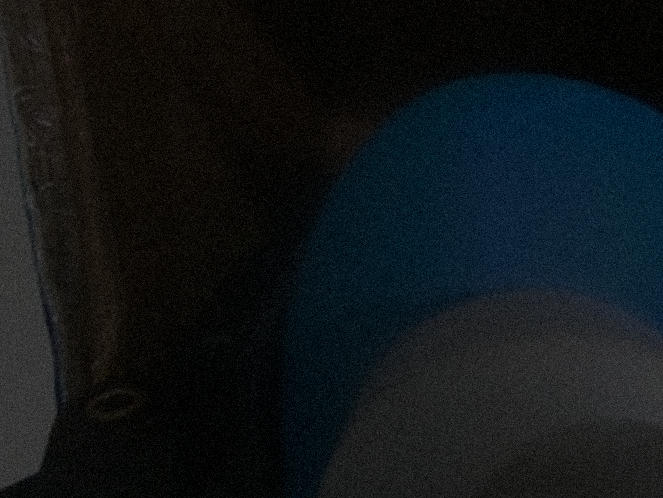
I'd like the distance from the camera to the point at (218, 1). 10 cm
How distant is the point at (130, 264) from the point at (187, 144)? 2 cm
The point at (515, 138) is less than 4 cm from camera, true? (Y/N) N
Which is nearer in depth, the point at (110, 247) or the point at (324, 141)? the point at (110, 247)
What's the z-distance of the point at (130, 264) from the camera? 7 cm
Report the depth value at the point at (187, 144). 9 cm
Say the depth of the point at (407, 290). 7 cm
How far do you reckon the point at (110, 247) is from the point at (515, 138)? 5 cm
